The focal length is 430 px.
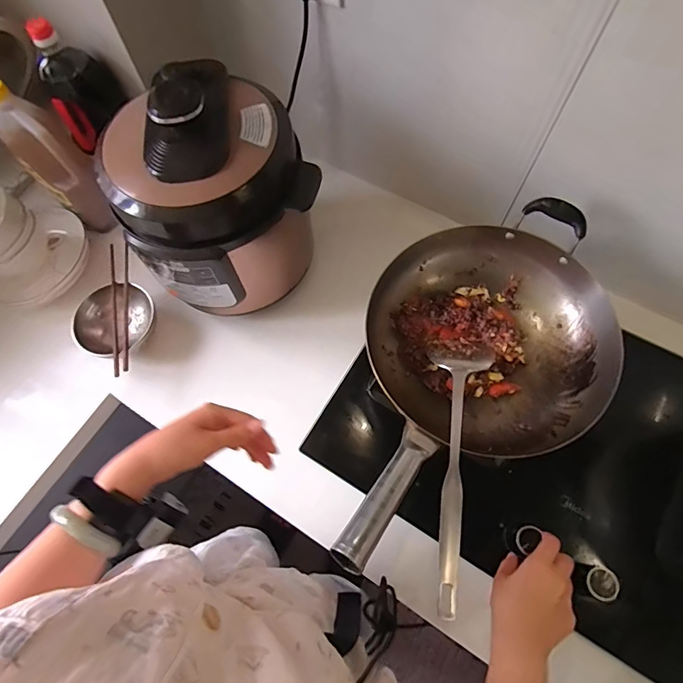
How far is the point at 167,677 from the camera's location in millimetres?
230

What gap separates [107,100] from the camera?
2.363 ft

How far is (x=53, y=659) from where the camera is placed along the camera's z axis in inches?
8.48

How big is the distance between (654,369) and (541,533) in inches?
14.76

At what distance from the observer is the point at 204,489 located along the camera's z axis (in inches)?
56.71

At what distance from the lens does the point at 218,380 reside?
0.753 m

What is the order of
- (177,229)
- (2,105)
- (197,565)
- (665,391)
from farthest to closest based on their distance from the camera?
(665,391) > (2,105) > (177,229) > (197,565)

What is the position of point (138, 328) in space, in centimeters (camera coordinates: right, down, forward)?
(-35.5, -2.4, 74.3)

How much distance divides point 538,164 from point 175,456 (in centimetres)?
61.5

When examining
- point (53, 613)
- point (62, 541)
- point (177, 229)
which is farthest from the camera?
point (177, 229)

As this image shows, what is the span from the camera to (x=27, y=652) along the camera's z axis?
0.212 metres

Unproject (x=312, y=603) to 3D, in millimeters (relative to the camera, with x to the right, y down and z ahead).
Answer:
(-33, 293, 488)

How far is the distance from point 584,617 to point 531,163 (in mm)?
710

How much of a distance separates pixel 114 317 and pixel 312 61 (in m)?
0.517

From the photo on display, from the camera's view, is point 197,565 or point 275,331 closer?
point 197,565

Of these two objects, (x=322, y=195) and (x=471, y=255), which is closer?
(x=471, y=255)

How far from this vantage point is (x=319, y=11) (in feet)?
2.001

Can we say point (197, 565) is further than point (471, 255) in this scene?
No

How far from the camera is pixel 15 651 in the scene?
210 millimetres

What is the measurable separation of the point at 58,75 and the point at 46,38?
5.1cm

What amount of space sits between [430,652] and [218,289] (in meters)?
1.227

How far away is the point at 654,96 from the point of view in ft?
1.767

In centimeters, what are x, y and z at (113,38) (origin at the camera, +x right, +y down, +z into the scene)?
(-35.8, -47.5, 66.2)
